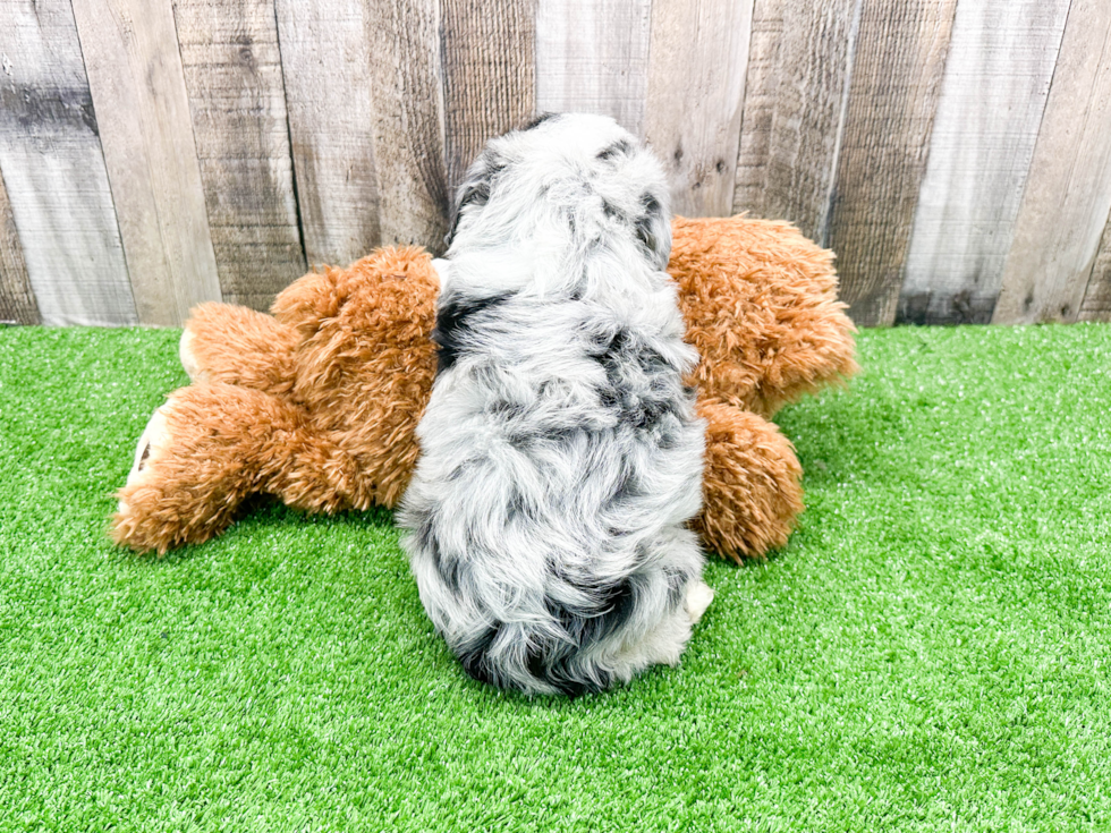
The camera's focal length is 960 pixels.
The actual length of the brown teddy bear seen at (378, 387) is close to 40.8 centimeters.
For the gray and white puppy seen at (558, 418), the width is 13.5 centimeters.
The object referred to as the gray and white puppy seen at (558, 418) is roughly 27.6 centimeters long.
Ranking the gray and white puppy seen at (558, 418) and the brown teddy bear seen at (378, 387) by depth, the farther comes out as the brown teddy bear.
